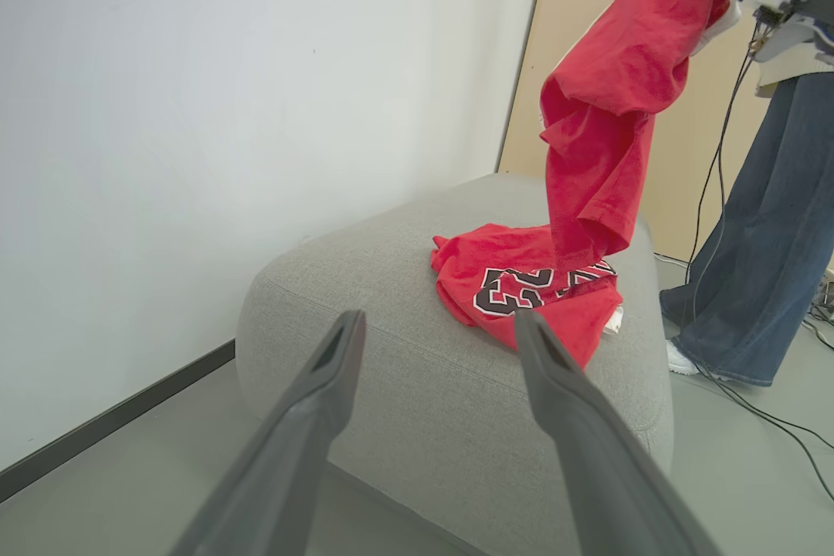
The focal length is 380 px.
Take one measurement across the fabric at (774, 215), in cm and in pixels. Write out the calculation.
True size: about 25.6 cm
Endpoints: (730, 193), (833, 245)
Apparent size = sqrt((833 - 730)^2 + (245 - 193)^2) = 115 px
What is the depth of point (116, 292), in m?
0.541
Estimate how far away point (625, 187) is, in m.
0.259
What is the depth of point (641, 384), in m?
0.385
